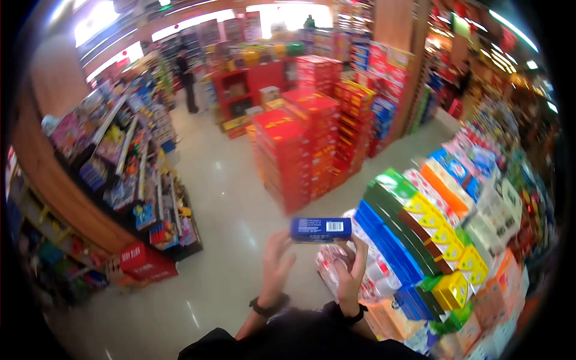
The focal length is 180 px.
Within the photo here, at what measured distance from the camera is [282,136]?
3.928 ft

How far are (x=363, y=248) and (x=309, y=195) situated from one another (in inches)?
55.78

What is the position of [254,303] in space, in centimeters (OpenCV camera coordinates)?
(-7.6, 30.3, 35.4)

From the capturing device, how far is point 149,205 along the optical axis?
111.9 cm

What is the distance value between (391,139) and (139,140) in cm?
311.1

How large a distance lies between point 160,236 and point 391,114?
2651 millimetres

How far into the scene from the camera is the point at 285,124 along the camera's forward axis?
48.77 inches

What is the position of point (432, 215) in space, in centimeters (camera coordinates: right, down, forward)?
(45.3, 12.1, 42.9)

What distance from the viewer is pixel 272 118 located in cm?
132.0

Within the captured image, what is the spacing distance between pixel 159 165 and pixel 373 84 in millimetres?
2492

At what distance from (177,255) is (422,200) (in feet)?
6.316

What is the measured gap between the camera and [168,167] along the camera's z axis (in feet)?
6.466

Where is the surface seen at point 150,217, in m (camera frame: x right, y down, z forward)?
(-1.001, 0.307, 1.060)

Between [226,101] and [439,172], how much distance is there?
252.8 centimetres

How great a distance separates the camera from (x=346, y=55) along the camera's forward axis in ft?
10.535

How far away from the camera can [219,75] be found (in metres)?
2.086

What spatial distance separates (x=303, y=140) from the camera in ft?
4.107

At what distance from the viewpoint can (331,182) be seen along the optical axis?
1895 mm
